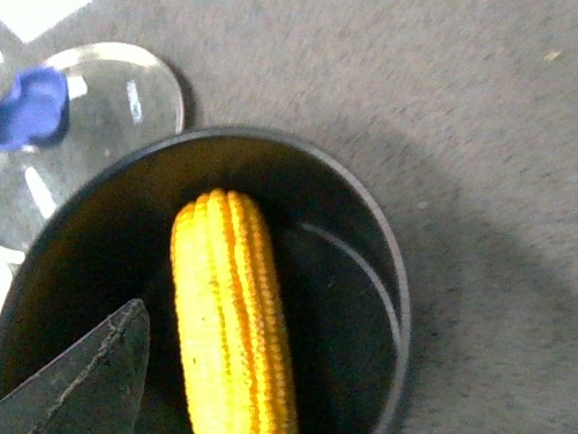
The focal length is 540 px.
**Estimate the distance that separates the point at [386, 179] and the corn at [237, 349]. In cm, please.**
Straight line: 13.9 cm.

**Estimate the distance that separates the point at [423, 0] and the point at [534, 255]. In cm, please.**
Straight line: 20.7 cm.

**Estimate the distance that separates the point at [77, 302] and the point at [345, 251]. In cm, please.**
Straight line: 14.0 cm.

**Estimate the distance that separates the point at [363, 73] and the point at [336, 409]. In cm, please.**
Straight line: 21.6 cm.

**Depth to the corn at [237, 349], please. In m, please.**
About 0.239 m from the camera.

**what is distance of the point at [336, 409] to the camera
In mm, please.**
Close to 263 mm.

